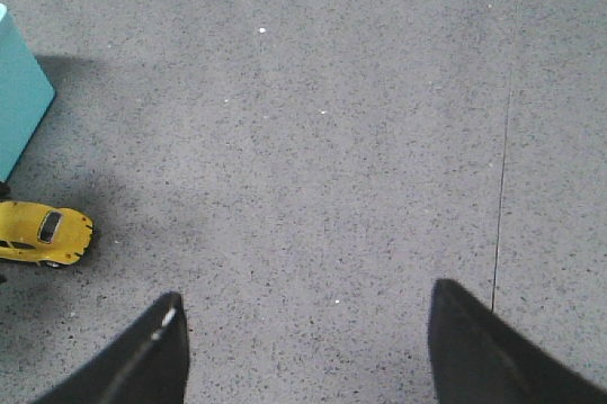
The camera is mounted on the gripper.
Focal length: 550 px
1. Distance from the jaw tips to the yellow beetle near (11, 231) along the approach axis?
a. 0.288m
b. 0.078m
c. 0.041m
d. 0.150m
a
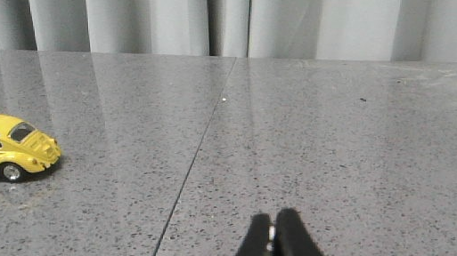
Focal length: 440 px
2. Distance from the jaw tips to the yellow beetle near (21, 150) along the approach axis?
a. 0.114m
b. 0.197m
b
